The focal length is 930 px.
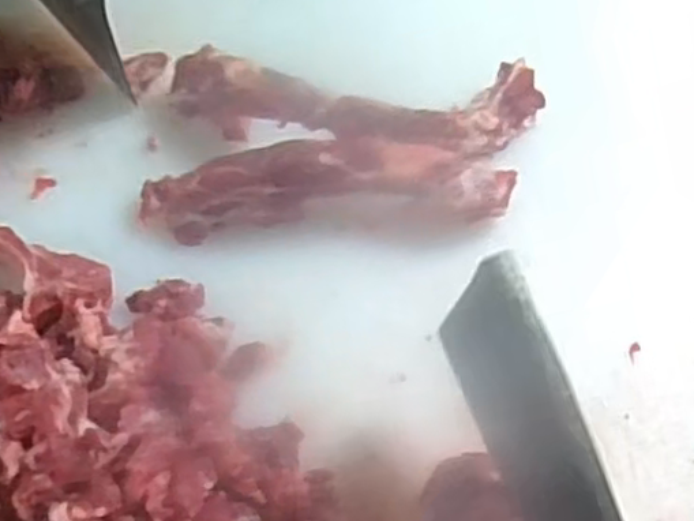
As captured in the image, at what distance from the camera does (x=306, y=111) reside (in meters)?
0.692

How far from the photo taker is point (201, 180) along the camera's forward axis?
675 mm

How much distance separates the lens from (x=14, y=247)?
0.642 m

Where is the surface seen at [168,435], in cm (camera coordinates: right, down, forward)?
(-11.0, 10.8, 57.4)

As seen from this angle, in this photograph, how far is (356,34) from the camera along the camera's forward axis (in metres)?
0.848

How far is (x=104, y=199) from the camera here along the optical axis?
701 mm

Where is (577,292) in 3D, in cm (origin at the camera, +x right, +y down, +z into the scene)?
(16.7, 2.3, 67.2)

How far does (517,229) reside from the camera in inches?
27.77

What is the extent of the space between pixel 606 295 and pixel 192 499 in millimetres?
326

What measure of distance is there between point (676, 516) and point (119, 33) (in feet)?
1.925

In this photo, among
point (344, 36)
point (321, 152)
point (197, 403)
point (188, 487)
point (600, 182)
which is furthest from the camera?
point (344, 36)

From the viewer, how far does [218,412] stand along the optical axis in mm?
598

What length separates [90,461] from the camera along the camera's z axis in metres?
0.525

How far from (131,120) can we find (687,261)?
0.440 m

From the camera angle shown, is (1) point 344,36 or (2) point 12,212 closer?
(2) point 12,212

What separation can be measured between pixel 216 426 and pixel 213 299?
103 mm

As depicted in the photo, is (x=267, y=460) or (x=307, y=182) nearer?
(x=267, y=460)

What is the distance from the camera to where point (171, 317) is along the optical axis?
24.75 inches

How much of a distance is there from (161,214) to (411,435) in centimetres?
24.7

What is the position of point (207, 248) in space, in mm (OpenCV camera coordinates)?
(-101, -8, 685)

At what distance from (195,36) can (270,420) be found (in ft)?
1.264

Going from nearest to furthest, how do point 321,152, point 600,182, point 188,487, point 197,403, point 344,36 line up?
point 188,487
point 197,403
point 321,152
point 600,182
point 344,36

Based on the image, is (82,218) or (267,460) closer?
(267,460)
